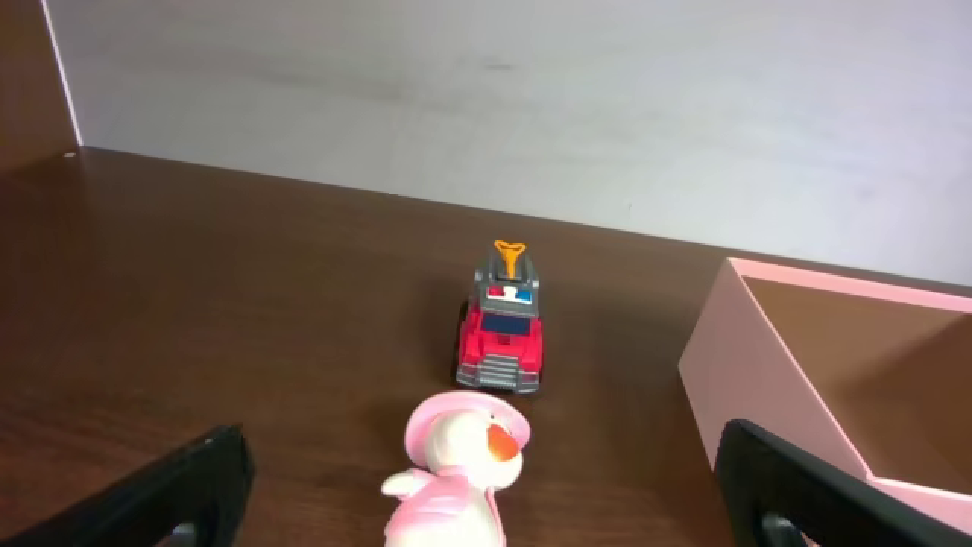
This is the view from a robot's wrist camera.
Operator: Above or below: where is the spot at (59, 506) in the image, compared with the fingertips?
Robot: below
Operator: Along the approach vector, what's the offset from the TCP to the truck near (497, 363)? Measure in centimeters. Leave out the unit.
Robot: 19.2
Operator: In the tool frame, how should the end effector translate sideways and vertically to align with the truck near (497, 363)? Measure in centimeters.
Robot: 0.7 to the right, 12.1 down
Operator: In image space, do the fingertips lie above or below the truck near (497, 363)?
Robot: below
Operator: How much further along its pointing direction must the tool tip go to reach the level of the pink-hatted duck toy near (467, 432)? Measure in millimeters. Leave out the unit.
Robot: 110
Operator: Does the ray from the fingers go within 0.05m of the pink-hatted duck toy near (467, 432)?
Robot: no
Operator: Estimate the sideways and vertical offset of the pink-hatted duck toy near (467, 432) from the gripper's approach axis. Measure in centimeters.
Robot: 0.9 to the left, 10.1 down
